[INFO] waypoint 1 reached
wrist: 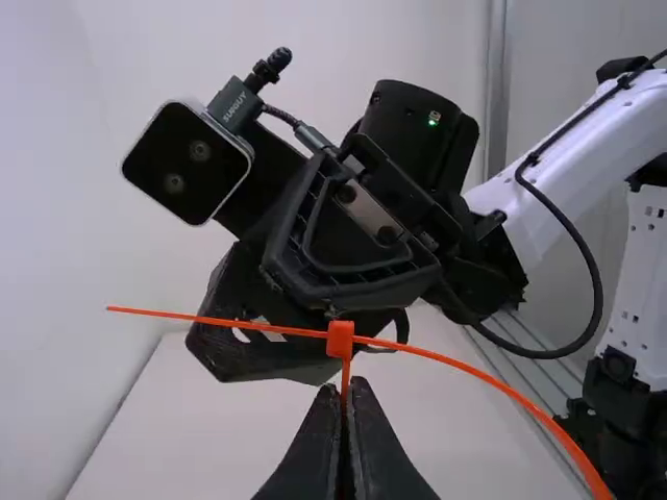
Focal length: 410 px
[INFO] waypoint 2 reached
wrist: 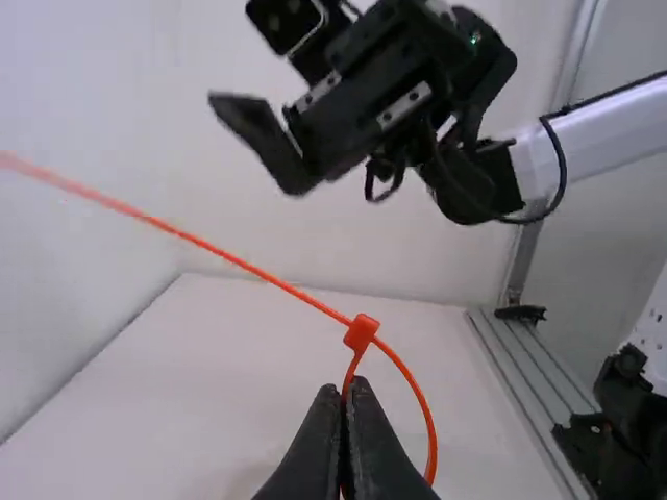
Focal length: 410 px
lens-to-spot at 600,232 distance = 0.943 m
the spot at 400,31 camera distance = 0.241 m
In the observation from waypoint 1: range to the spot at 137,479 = 0.569 m
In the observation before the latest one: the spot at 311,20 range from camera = 0.789 m
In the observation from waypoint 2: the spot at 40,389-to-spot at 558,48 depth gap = 0.276 m
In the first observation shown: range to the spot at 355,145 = 0.177 m
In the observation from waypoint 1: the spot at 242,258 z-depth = 0.162 m
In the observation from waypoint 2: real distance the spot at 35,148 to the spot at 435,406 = 0.649 m
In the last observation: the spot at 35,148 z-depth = 0.496 m
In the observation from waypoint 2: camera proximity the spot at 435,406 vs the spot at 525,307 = the spot at 435,406
